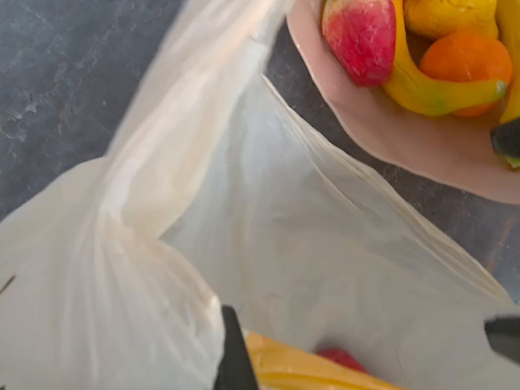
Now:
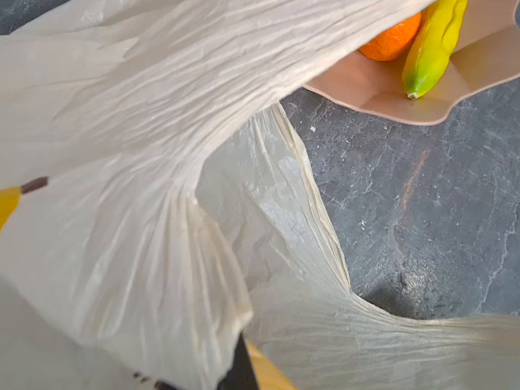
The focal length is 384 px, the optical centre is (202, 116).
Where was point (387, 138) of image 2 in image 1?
[466, 203]
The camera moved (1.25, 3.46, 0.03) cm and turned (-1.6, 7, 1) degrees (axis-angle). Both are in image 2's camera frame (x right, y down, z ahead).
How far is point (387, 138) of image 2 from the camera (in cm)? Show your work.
Match in image 1: (466, 203)
Lens distortion: small, but non-square pixels can throw off triangulation
Depth by eye: about 32.1 cm
